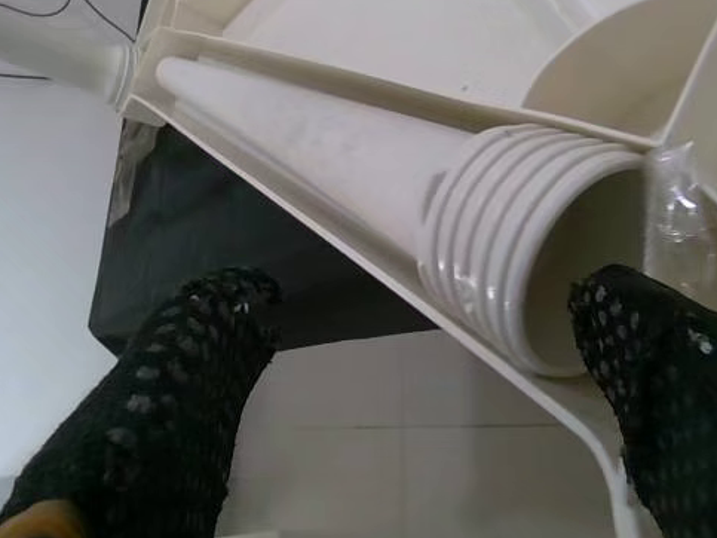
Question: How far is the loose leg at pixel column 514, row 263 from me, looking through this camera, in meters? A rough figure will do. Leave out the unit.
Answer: 0.10

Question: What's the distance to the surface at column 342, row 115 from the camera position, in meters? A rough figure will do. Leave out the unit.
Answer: 0.17

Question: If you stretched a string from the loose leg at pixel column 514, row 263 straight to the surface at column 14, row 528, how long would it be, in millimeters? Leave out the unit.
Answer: 73

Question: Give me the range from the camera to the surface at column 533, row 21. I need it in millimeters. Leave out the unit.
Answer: 152

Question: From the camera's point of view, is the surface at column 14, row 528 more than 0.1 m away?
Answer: No

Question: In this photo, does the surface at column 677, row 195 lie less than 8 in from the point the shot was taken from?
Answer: Yes

